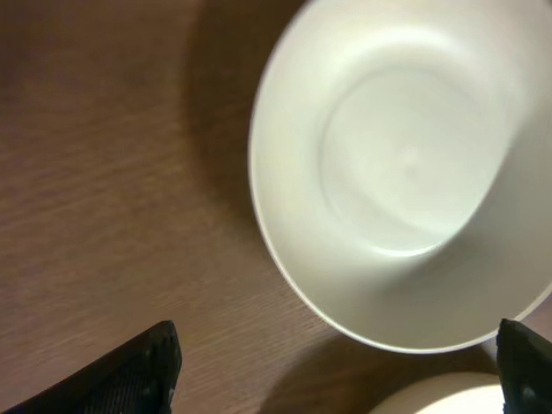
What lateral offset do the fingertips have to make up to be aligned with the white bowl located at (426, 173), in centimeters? That's 5.9 centimeters to the right.
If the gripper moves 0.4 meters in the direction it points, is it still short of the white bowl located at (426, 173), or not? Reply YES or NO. NO
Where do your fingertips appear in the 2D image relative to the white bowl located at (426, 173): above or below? In the 2D image, the fingertips are below the white bowl located at (426, 173).
